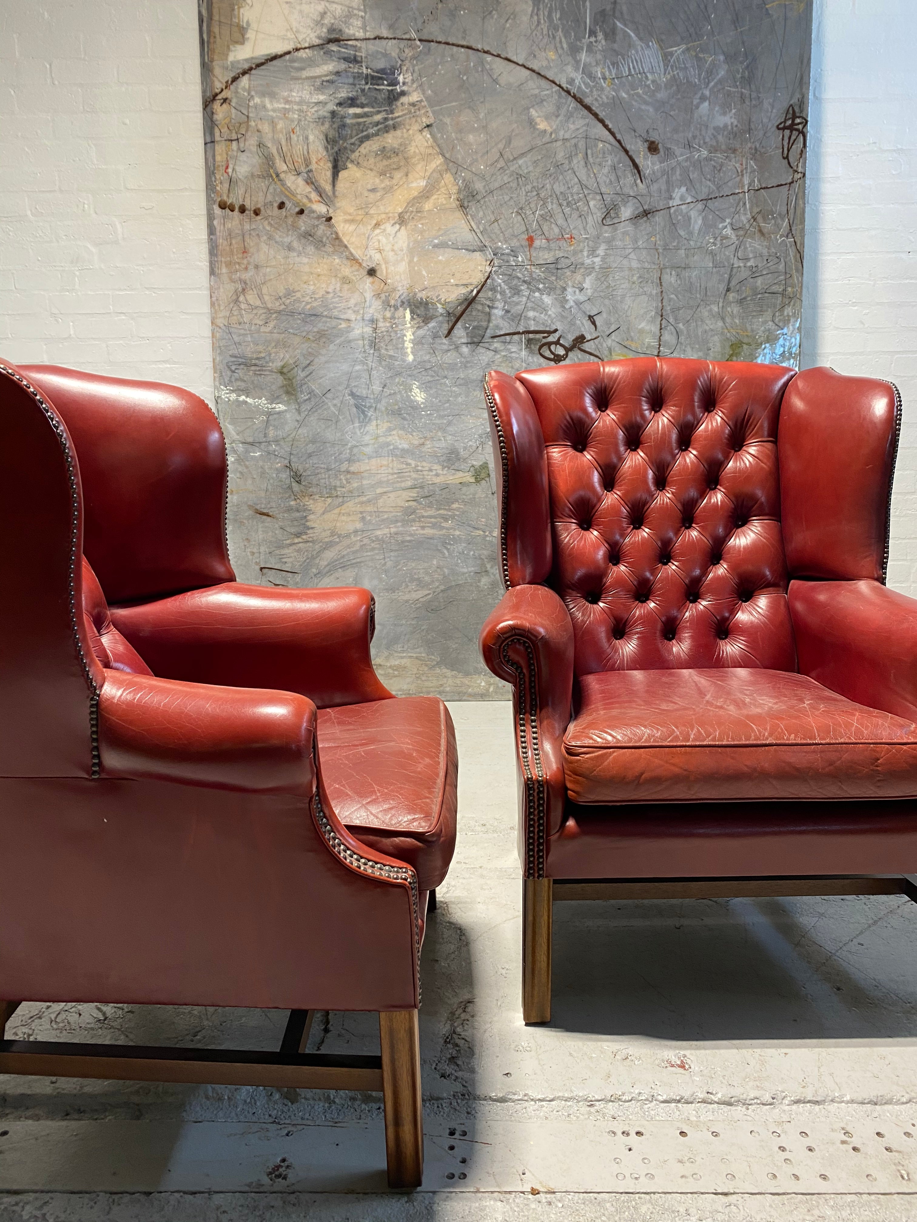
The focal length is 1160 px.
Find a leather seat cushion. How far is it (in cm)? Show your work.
Location: (394, 779)
Endpoints: (364, 705), (438, 884)
Size in pixels = √((438 − 364)² + (884 − 705)²) = 194 px
Actual size ≈ 25.7 cm
Depth = focal length × actual size / size in pixels = 1160 × 25.7 / 194 = 153.7 cm
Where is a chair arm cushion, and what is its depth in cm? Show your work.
Location: (260, 640)
Endpoints: (111, 621), (368, 650)
Size in pixels = √((368 − 111)² + (650 − 621)²) = 259 px
Actual size ≈ 41.6 cm
Depth = focal length × actual size / size in pixels = 1160 × 41.6 / 259 = 186.3 cm
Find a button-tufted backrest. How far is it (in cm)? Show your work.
Location: (665, 510)
Endpoints: (626, 361), (704, 666)
Size in pixels = √((704 − 626)² + (666 − 361)²) = 315 px
Actual size ≈ 58.8 cm
Depth = focal length × actual size / size in pixels = 1160 × 58.8 / 315 = 216.5 cm
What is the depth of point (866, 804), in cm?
165.8
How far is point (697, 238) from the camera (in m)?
3.011
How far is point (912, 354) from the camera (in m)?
3.122
